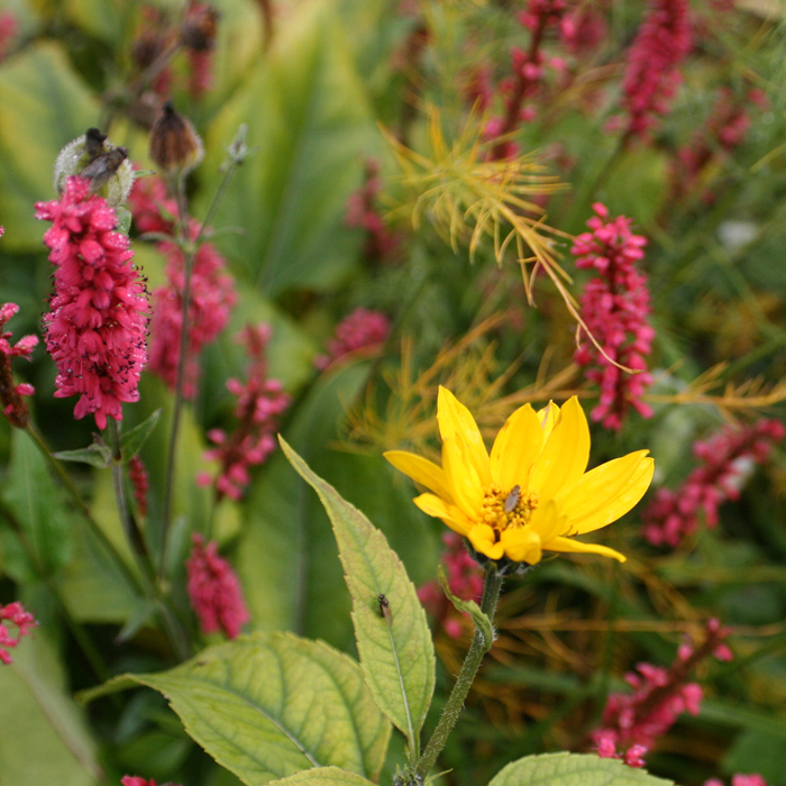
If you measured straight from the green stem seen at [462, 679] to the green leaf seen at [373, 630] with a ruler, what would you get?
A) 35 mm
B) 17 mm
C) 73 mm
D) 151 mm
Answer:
A) 35 mm
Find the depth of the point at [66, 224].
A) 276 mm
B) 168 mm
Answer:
A) 276 mm
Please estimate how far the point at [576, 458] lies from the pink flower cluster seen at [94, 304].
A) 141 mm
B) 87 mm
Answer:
A) 141 mm
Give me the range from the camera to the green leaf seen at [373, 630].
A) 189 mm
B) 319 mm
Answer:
B) 319 mm
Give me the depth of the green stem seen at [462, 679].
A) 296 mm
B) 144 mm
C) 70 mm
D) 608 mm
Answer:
A) 296 mm
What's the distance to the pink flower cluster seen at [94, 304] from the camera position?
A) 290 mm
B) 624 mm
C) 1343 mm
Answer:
A) 290 mm
